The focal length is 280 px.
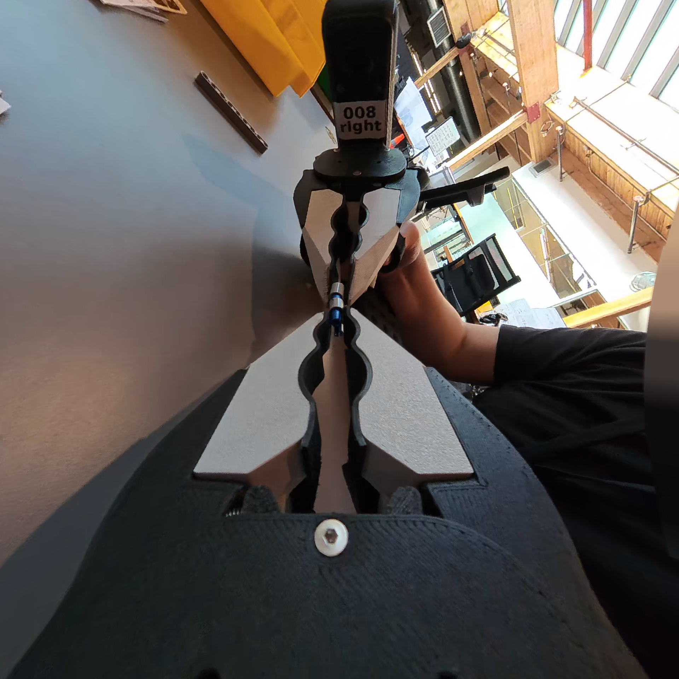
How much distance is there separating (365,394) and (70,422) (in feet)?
0.322

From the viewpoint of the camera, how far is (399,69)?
194.05 inches

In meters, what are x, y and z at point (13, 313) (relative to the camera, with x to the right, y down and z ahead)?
(-0.107, -0.008, 0.094)

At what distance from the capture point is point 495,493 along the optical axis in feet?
0.197

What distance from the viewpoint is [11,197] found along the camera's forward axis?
0.105m

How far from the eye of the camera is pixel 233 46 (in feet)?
1.071

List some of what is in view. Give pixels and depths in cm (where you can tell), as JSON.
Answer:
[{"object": "dark beam", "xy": [231, 110], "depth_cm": 25.2}, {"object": "yellow bin", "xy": [268, 40], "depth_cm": 32.2}, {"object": "grey table", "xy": [110, 220], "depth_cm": 13.2}, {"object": "small blue pin", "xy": [335, 320]}]

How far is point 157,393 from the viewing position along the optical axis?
0.120 meters

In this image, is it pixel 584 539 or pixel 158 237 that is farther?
pixel 584 539

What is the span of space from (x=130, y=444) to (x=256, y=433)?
0.217 ft

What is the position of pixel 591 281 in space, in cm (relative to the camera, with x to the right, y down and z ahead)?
(436.9, -100.3, 494.0)

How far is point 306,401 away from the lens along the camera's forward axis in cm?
8.3

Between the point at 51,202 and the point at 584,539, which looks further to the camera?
the point at 584,539

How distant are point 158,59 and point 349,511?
344 mm

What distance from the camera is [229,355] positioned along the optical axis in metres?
0.157

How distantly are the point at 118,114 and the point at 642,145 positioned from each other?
6675mm

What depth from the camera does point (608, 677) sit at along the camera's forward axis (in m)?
0.039

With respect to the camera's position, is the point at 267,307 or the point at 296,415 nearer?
the point at 296,415
